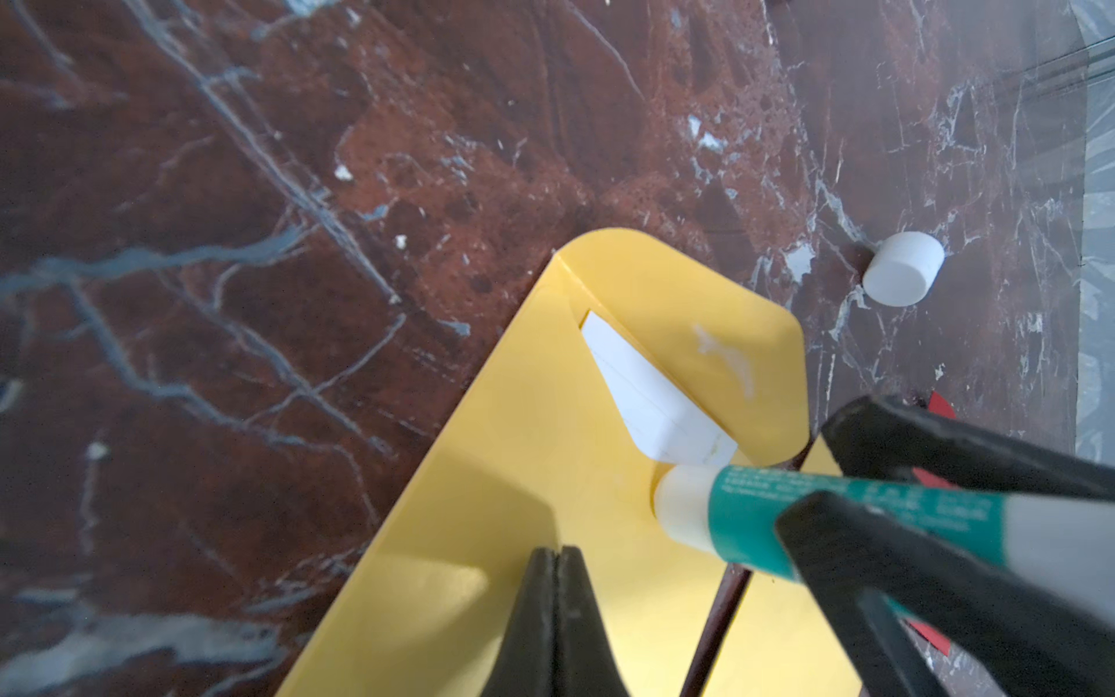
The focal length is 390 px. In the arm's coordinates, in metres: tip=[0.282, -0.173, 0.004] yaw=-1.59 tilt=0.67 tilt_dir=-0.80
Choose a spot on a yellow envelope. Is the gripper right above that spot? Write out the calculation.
Yellow envelope: at (513, 458)
Going straight down, the gripper lands at: (545, 558)
Offset right in the image ≈ -0.008 m
Offset up in the image ≈ 0.026 m
Image right, in the arm's axes = (cos(yaw), sin(yaw)) = (cos(-1.59), sin(-1.59)) = (-0.019, -1.000)
Image up, in the arm's axes = (-sin(yaw), cos(yaw)) = (1.000, -0.019)
Move = offset right × image right + offset up × image up = -0.008 × (-0.019, -1.000) + 0.026 × (1.000, -0.019) = (0.026, 0.008) m
New position = tip + move = (0.282, -0.173) + (0.026, 0.008) = (0.308, -0.165) m
Distance to move = √(0.026² + 0.008²) = 0.027 m
Lined up (within 0.02 m)? 0.027 ≥ 0.02, so no
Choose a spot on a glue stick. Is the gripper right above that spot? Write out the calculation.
Glue stick: at (754, 519)
Going straight down, the gripper lands at: (545, 558)
Offset right in the image ≈ 0.037 m
Offset up in the image ≈ 0.014 m
Image right, in the arm's axes = (cos(yaw), sin(yaw)) = (cos(-1.59), sin(-1.59)) = (-0.019, -1.000)
Image up, in the arm's axes = (-sin(yaw), cos(yaw)) = (1.000, -0.019)
Move = offset right × image right + offset up × image up = 0.037 × (-0.019, -1.000) + 0.014 × (1.000, -0.019) = (0.013, -0.037) m
New position = tip + move = (0.282, -0.173) + (0.013, -0.037) = (0.295, -0.210) m
Distance to move = √(0.013² + (-0.037)²) = 0.039 m
Lined up (within 0.02 m)? 0.039 ≥ 0.02, so no
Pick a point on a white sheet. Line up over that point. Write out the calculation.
White sheet: at (640, 392)
Going straight down, the gripper lands at: (545, 558)
Offset right in the image ≈ 0.031 m
Offset up in the image ≈ 0.039 m
Image right, in the arm's axes = (cos(yaw), sin(yaw)) = (cos(-1.59), sin(-1.59)) = (-0.019, -1.000)
Image up, in the arm's axes = (-sin(yaw), cos(yaw)) = (1.000, -0.019)
Move = offset right × image right + offset up × image up = 0.031 × (-0.019, -1.000) + 0.039 × (1.000, -0.019) = (0.038, -0.032) m
New position = tip + move = (0.282, -0.173) + (0.038, -0.032) = (0.320, -0.205) m
Distance to move = √(0.038² + (-0.032)²) = 0.050 m
Lined up before the move (within 0.02 m)? 0.050 ≥ 0.02, so no
